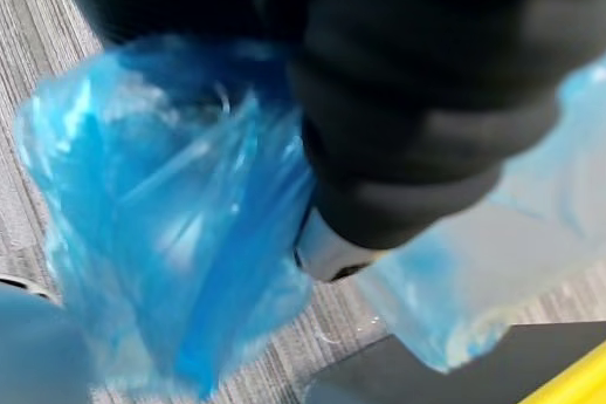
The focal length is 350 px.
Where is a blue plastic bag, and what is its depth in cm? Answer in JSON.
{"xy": [163, 156], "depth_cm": 9.4}
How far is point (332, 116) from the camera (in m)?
0.057
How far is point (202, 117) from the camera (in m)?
0.089
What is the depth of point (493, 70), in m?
0.043
